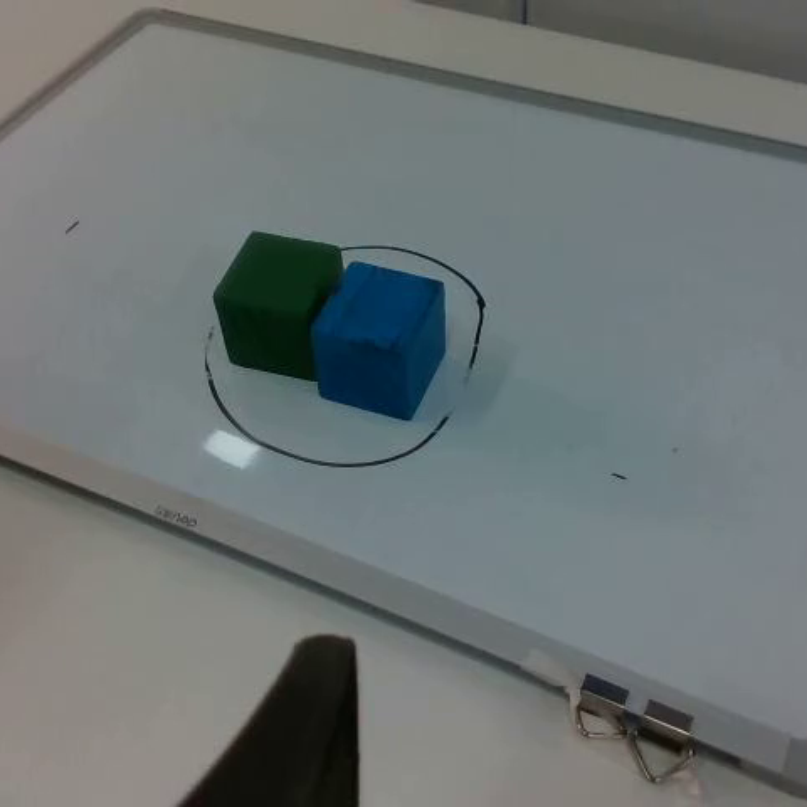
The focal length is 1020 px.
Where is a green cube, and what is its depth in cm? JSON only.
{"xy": [279, 278], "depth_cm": 48.7}
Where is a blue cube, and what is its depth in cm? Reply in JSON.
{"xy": [380, 328], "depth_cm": 46.0}
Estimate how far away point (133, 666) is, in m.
0.42
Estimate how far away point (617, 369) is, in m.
0.51
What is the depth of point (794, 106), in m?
0.65
